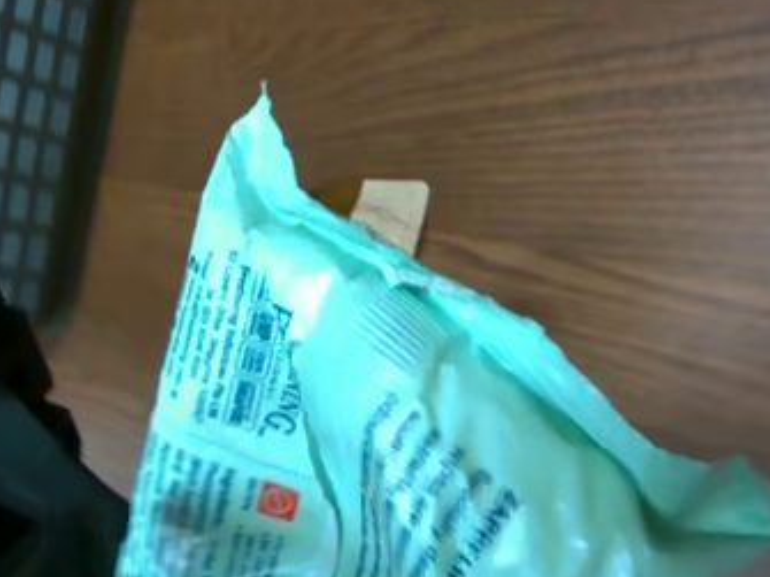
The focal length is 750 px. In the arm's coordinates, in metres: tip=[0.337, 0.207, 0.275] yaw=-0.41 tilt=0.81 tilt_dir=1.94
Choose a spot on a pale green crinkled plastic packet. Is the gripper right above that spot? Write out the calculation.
Pale green crinkled plastic packet: pixel (419, 467)
Spot straight below the gripper: (735, 414)
Gap right in the picture ≈ 0.018 m (as if seen from straight overhead; perspective puts the point's pixel left of the landing spot)
Gap up in the picture ≈ 0.012 m (as if seen from straight overhead; perspective puts the point's pixel below the landing spot)
Picture right, in the arm's axes = (cos(yaw), sin(yaw)) = (cos(-0.41), sin(-0.41)) = (0.917, -0.399)
Picture up, in the arm's axes = (-sin(yaw), cos(yaw)) = (0.399, 0.917)
Move = gap right * picture right + gap up * picture up = 0.018 * (0.917, -0.399) + 0.012 * (0.399, 0.917) = (0.021, 0.004) m
Target = tip + move = (0.337, 0.207) + (0.021, 0.004) = (0.358, 0.211) m
Length of the move = sqrt(0.021^2 + 0.004^2) = 0.021 m
Lined up (within 0.02 m)? 0.021 >= 0.02, so no
